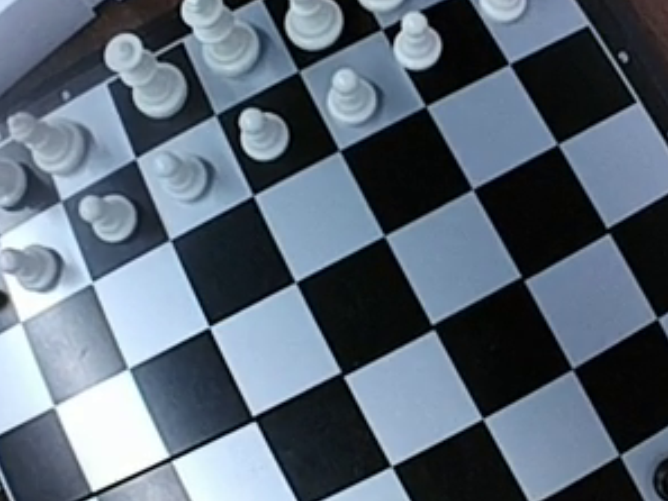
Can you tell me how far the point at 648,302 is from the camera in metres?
0.225

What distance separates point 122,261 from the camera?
249 millimetres

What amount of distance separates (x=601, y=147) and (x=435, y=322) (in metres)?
0.078

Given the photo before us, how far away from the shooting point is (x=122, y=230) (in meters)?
0.248

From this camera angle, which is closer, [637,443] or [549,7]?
[637,443]

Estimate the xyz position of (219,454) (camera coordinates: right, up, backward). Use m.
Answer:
(-0.037, -0.065, -0.236)

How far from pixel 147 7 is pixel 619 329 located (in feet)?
0.683

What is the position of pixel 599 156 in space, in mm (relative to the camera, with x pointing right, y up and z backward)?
(85, 30, -233)

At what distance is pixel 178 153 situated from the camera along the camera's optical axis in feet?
0.827

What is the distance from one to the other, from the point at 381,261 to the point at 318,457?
0.210 feet

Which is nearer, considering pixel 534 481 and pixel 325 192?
pixel 534 481

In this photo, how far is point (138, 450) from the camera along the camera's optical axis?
240 mm

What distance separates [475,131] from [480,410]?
0.088 m

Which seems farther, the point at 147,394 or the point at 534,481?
the point at 147,394

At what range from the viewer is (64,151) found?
25.4 centimetres

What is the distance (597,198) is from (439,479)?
0.331 ft

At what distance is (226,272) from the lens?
0.800 ft

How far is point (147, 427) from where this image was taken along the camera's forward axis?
240mm

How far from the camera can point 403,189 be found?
240mm

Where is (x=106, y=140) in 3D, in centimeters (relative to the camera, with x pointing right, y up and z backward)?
(-8.0, 3.7, -25.7)

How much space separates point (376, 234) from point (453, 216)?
0.025 metres
